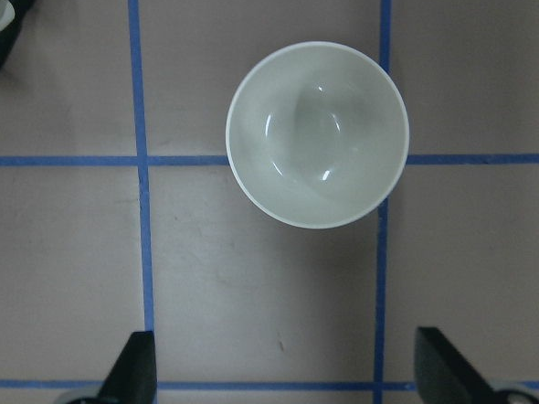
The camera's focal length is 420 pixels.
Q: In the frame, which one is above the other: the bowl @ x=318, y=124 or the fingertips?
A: the bowl @ x=318, y=124
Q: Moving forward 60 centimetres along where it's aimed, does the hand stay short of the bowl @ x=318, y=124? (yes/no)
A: no
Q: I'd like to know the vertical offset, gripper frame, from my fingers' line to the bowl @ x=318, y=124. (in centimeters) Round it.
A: up: 9
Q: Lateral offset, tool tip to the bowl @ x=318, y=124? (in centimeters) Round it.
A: right: 5
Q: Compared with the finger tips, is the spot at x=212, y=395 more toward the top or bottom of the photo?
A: bottom
